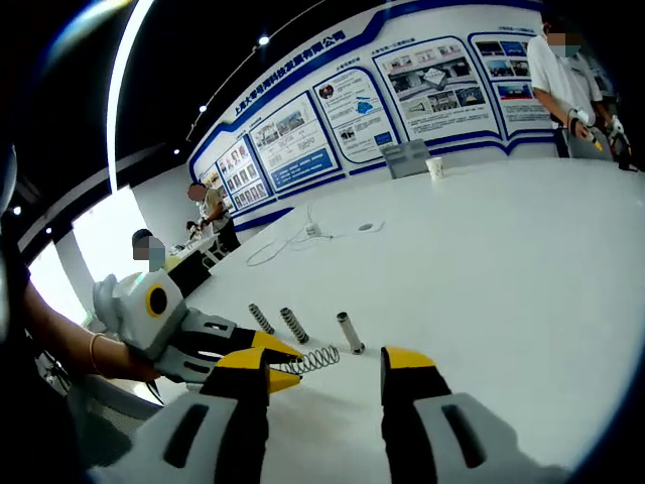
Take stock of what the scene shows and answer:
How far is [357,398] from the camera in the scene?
16.6 centimetres

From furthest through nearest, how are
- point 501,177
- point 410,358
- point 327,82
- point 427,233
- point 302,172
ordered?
point 302,172 > point 327,82 > point 501,177 > point 427,233 > point 410,358

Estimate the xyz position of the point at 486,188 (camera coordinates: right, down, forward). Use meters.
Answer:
(0.478, -0.184, 0.482)

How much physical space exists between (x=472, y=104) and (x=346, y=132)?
54.83 inches

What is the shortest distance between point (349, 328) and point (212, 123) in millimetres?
4094

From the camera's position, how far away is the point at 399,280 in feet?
1.011

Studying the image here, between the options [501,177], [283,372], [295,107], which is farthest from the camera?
[295,107]

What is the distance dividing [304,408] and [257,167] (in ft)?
10.876

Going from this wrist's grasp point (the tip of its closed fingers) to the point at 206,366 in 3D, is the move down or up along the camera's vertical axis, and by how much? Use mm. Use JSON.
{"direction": "down", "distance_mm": 35}

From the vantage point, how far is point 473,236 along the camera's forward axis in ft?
1.049

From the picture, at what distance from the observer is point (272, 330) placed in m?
0.311

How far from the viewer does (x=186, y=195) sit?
401.3 cm

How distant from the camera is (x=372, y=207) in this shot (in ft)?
2.348

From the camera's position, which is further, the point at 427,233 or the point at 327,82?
the point at 327,82

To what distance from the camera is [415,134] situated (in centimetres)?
172.8

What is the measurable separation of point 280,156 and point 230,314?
8.848ft

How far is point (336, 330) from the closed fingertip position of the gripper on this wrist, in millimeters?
150

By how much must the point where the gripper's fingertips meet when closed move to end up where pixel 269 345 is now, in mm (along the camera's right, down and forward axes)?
(-54, 23, 45)

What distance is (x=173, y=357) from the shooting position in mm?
132

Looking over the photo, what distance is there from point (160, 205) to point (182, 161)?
119.9 cm

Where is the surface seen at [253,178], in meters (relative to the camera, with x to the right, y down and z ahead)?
(-1.181, -1.142, 3.159)

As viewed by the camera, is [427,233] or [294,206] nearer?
[427,233]

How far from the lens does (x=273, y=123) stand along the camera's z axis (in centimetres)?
241.0

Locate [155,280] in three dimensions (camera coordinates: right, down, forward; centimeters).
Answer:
(-14.1, 2.6, 13.2)

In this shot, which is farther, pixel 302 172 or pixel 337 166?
pixel 302 172

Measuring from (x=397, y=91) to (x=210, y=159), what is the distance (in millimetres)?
3515

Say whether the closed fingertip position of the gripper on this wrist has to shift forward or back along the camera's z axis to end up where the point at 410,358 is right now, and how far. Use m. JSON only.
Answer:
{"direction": "back", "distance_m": 0.044}
